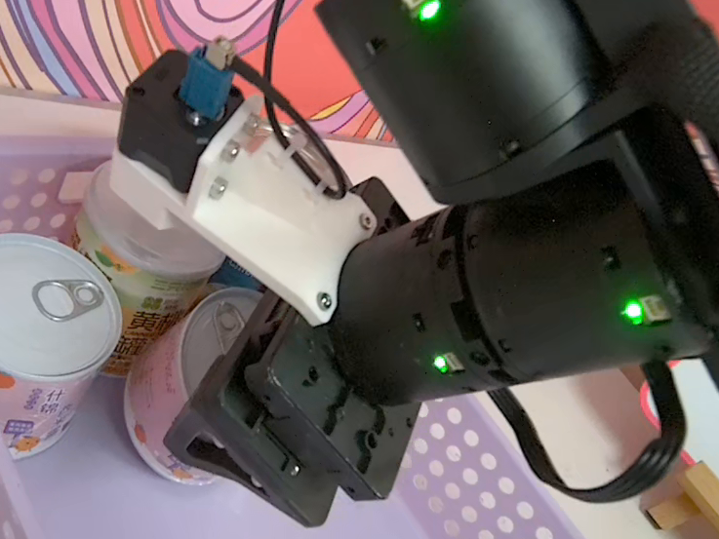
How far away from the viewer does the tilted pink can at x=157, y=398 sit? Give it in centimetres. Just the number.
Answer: 29.2
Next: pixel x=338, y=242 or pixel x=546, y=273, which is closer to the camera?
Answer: pixel x=546, y=273
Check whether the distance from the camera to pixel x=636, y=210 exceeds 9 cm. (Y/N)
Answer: Y.
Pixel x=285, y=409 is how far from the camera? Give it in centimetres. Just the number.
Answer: 21.6
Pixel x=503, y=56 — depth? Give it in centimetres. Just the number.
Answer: 15.1
